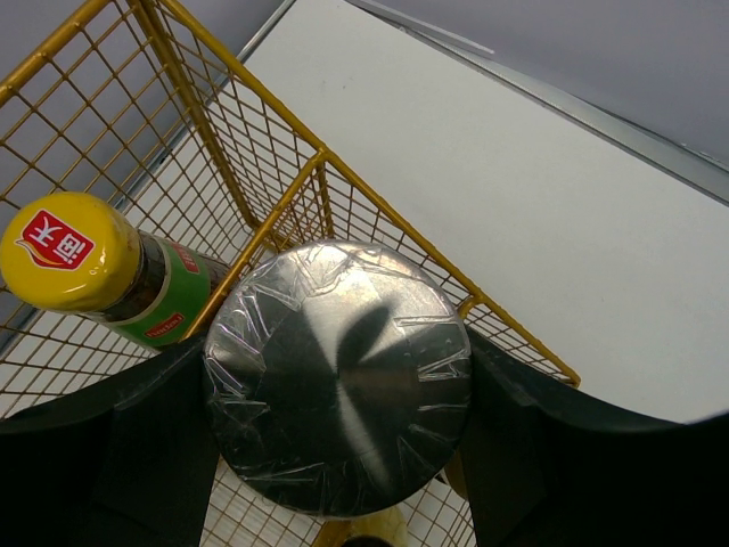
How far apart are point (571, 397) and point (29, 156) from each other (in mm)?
361

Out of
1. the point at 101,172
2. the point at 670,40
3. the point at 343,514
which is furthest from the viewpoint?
the point at 670,40

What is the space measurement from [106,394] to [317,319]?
1.79 inches

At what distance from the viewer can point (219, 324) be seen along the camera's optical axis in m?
0.107

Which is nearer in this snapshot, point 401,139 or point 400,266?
point 400,266

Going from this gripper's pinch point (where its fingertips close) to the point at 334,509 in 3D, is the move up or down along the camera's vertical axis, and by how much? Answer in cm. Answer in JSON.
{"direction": "down", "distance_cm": 3.6}

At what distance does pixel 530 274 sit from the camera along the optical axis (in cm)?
35.9

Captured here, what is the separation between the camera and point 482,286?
13.98 inches

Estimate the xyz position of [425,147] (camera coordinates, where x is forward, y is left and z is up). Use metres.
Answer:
(0.388, -0.057, 0.116)

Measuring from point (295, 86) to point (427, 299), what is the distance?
1.153 ft

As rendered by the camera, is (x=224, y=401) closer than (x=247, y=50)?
Yes

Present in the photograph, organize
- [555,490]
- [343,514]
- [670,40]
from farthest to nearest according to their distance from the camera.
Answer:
[670,40] → [343,514] → [555,490]

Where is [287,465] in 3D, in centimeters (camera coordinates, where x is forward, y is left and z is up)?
(10.3, 1.7, -4.3)

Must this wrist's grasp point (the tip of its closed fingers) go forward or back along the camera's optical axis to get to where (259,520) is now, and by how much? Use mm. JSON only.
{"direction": "forward", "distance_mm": 155}

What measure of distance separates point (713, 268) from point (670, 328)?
0.069 m

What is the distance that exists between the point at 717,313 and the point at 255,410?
0.401 m

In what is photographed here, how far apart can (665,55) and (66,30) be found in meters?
0.398

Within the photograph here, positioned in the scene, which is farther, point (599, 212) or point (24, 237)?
point (599, 212)

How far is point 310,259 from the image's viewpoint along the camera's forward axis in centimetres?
10.8

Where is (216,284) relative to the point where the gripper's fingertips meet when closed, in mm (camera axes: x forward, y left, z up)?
(37, 54, 15)

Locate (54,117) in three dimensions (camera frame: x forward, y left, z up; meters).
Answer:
(0.303, 0.211, 0.112)

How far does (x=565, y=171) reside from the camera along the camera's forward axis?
15.19 inches

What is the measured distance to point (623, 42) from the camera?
348 mm

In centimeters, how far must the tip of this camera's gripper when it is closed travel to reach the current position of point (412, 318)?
4.7

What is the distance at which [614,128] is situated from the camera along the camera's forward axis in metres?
0.406

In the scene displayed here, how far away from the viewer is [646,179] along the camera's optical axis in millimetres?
386

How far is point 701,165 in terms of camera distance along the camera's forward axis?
0.396 metres
